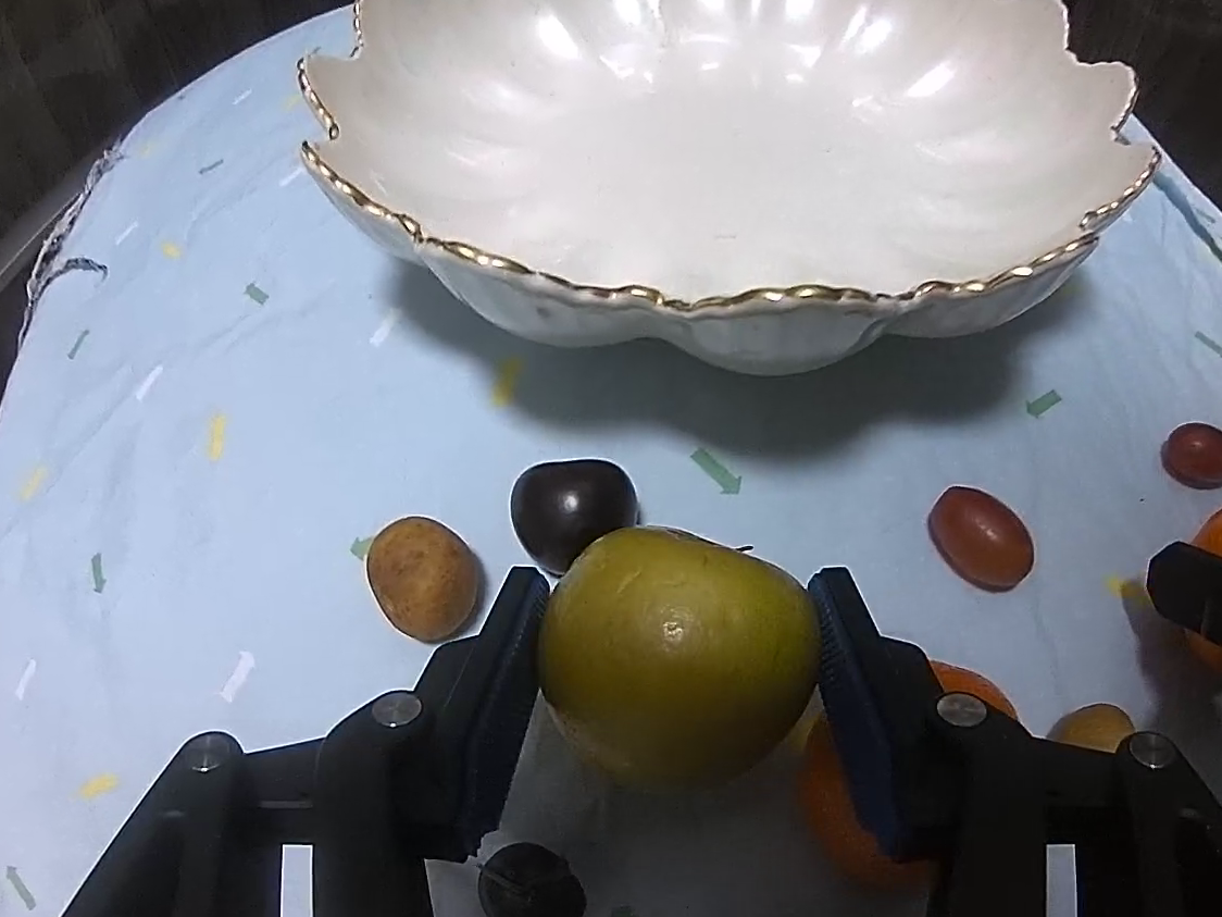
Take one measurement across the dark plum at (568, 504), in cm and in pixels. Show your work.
Real span ≈ 2.8 cm
Endpoints: (518, 539), (621, 469)
Apparent span = √((621 - 518)² + (539 - 469)²) = 125 px
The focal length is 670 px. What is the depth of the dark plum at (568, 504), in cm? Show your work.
Distance = focal length · real span / apparent span = 670 · 2.8 / 125 = 15.0 cm
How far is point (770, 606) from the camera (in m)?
0.095
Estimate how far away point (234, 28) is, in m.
0.441
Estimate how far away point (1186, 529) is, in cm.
15.2
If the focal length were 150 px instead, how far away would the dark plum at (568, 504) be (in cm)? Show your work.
Distance = focal length · real span / apparent span = 150 · 2.8 / 125 = 3.4 cm
